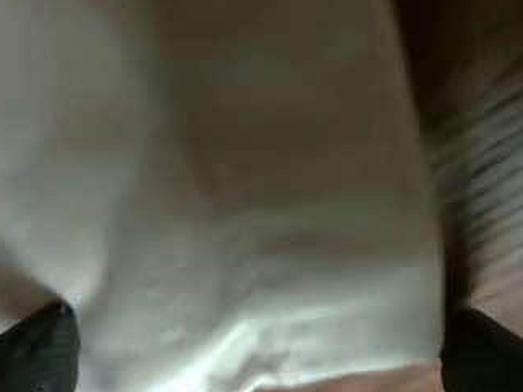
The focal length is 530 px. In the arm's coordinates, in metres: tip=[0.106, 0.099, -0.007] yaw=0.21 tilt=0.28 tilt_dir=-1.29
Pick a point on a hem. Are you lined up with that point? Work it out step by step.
Hem: pixel (342, 349)
Where the gripper would land: (258, 320)
Offset right in the picture ≈ 0.016 m
Offset up in the picture ≈ -0.007 m
Picture right, in the arm's axes = (cos(yaw), sin(yaw)) = (cos(0.21), sin(0.21)) = (0.978, 0.208)
Picture up, in the arm's axes = (-sin(yaw), cos(yaw)) = (-0.208, 0.978)
Move = offset right × picture right + offset up × picture up = 0.016 × (0.978, 0.208) + (-0.007) × (-0.208, 0.978) = (0.017, -0.004) m
Goal = tip + move = (0.106, 0.099) + (0.017, -0.004) = (0.123, 0.095) m
Length of the move = √(0.017² + (-0.004)²) = 0.017 m
Lined up (within 0.02 m)? 0.017 < 0.02, so yes
